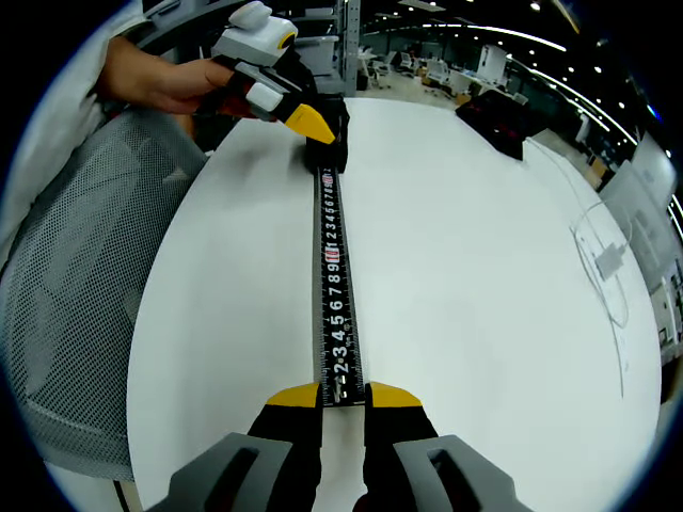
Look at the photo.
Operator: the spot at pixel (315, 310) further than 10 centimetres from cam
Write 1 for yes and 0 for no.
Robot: 1
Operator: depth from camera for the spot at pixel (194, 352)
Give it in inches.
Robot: 5.2 inches
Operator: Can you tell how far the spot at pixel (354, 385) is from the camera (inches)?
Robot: 4.3 inches
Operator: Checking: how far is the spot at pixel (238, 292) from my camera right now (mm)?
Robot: 159 millimetres
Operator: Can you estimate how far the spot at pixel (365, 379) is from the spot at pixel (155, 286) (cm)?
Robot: 20.0 centimetres
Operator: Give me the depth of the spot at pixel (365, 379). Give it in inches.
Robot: 5.1 inches
